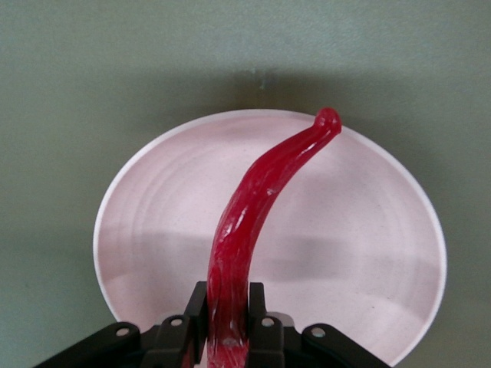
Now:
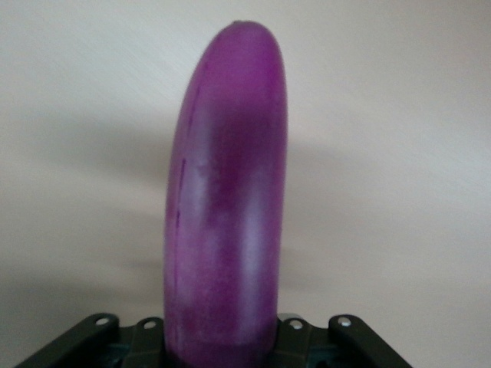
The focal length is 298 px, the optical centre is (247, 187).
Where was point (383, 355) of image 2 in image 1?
on the gripper
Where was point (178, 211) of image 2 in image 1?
moved
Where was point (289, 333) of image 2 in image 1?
on the gripper
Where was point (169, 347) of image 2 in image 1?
on the gripper
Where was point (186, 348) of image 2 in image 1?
moved
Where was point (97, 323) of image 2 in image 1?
on the gripper
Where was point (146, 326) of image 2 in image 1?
on the gripper
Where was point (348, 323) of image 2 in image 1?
on the gripper
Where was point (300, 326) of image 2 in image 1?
on the gripper
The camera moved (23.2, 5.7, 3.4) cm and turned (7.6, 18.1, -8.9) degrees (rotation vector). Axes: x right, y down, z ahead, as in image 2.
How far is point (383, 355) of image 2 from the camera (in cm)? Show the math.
Same point in image 1: it moves with the camera, so can't triangulate
Depth ≈ 9.6 cm
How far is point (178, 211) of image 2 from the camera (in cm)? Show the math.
Same point in image 1: it moved, so can't triangulate
Depth ≈ 9.2 cm
